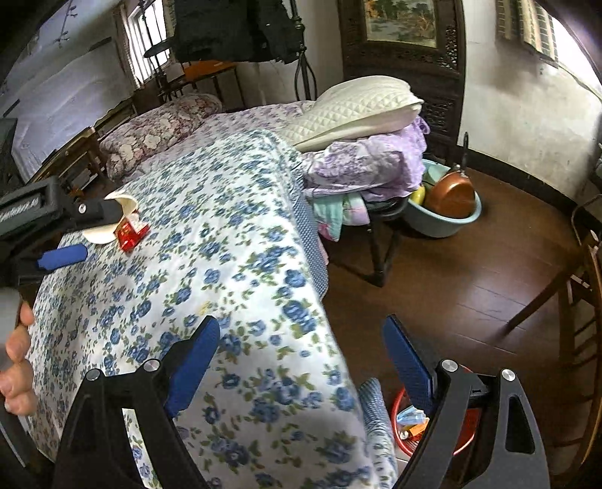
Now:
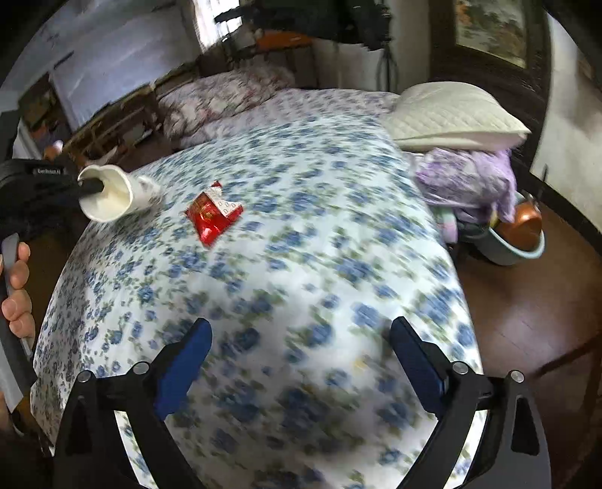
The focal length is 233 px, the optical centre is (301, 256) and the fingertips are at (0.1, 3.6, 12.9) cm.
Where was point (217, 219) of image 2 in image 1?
[132, 234]
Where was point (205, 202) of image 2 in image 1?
[125, 223]
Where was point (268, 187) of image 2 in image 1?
[168, 206]
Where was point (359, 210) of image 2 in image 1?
[221, 207]
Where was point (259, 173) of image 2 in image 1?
[164, 198]
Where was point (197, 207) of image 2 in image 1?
[120, 227]
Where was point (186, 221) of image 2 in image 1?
[116, 242]
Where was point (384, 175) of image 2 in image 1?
[249, 176]
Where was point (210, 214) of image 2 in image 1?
[127, 231]
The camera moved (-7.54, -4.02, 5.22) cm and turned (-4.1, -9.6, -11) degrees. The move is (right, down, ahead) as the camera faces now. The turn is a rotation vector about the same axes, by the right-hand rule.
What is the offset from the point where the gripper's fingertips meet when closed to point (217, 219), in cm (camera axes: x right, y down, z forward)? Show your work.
Same point in image 1: (132, 234)
Lens distortion: too large to triangulate
Depth by eye ≈ 18.0 cm
Right of the camera ≈ -6.9 cm
Down from the camera ≈ -3.0 cm
From the fingertips = (right, down, depth) − fingertips = (-6.9, -3.0, 18.0) − (0.1, 3.6, 12.9) = (-7.0, -6.6, 5.1) cm
Would closing now pinch that exact spot? no
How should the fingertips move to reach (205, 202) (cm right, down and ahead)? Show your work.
Same point in image 1: (125, 223)
Lens distortion: too large to triangulate
Depth by eye ≈ 18.3 cm
Right of the camera ≈ -8.2 cm
Down from the camera ≈ -4.5 cm
From the fingertips = (right, down, depth) − fingertips = (-8.2, -4.5, 18.3) − (0.1, 3.6, 12.9) = (-8.3, -8.1, 5.4) cm
Would closing now pinch that exact spot? no
